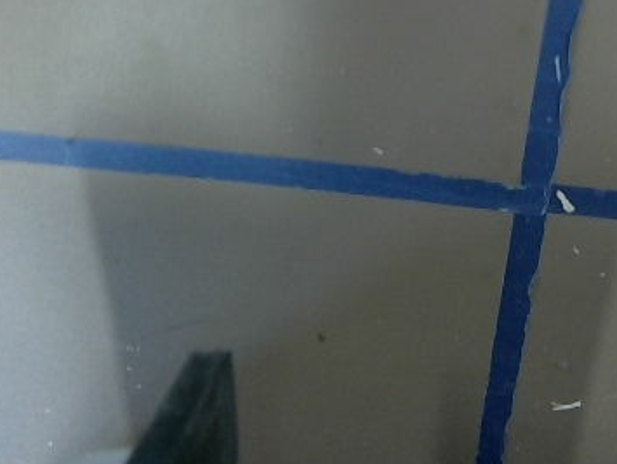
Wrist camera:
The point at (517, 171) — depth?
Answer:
Maybe 232mm.
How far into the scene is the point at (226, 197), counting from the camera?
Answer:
Depth: 255mm.
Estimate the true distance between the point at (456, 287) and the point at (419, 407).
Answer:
roughly 51mm
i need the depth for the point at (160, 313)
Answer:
Looks like 282mm.
